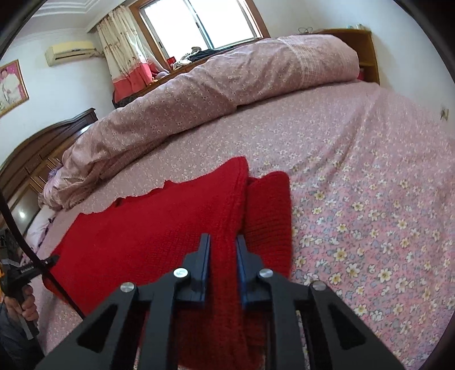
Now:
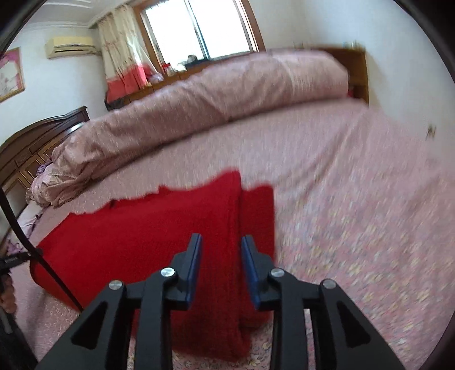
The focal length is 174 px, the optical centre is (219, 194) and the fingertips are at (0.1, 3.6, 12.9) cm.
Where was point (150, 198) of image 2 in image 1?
[156, 194]
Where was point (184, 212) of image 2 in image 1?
[191, 207]
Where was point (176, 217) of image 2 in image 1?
[183, 213]
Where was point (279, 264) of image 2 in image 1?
[297, 269]
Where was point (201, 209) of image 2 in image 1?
[208, 204]
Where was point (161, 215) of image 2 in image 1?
[168, 211]
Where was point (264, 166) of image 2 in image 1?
[278, 155]
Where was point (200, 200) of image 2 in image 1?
[206, 194]
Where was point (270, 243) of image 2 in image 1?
[287, 242]
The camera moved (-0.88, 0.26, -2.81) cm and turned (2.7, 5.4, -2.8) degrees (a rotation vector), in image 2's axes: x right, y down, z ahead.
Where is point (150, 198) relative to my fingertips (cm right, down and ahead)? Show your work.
Same point in image 1: (156, 194)
Lens distortion: small
With the camera's turn undone = (156, 194) rotated by (-2.7, -5.4, 2.8) degrees = (137, 199)
Disparity in x = 137 - 150 = -13 px
Pixels from centre = 137 - 219 = -82 px
Depth = (focal length · move right - pixels from centre · move ahead) / disparity = (174 · (-0.88) - (-82) · (-2.81)) / (-13) = (-153.12 - 230.42) / (-13) = -383.54 / (-13) = 29.5 cm
Right of the camera ≈ -12.3 cm
Down from the camera ≈ 0.8 cm
Offset = (right, down, depth) - fingertips = (-12.3, 0.8, 29.5) - (0.1, 3.6, 12.9) = (-12.4, -2.8, 16.6) cm
Between the fingers? no
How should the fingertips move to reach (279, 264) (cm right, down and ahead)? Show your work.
Same point in image 1: (297, 269)
Lens distortion: too large to triangulate
Depth ≈ 14.5 cm
Right of the camera ≈ 5.5 cm
Down from the camera ≈ 6.5 cm
Offset = (right, down, depth) - fingertips = (5.5, 6.5, 14.5) - (0.1, 3.6, 12.9) = (5.4, 2.9, 1.6) cm
Between the fingers? no
